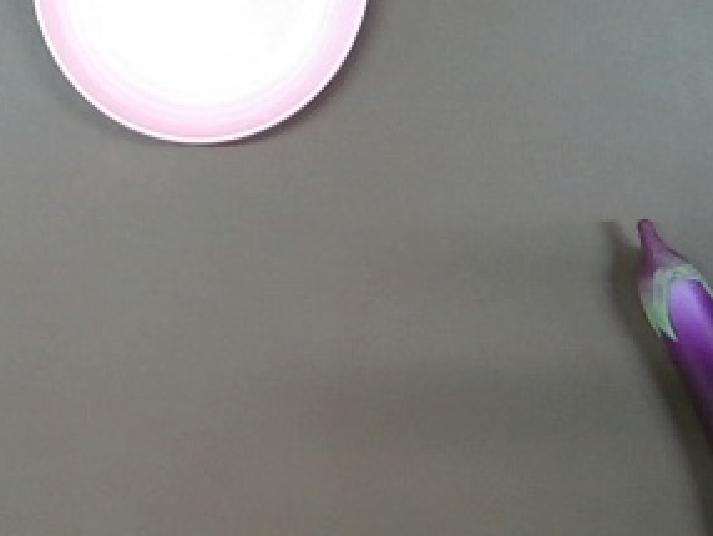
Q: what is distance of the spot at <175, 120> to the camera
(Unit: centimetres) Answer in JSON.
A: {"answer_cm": 57.4}
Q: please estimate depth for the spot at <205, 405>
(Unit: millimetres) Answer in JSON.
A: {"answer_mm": 613}
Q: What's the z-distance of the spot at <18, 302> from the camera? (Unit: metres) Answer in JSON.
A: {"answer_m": 0.591}
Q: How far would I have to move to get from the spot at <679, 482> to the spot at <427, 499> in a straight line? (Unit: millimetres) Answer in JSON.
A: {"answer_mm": 160}
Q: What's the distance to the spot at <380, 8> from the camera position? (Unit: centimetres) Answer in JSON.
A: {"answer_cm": 59.2}
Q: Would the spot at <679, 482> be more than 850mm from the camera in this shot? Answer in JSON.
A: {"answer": false}
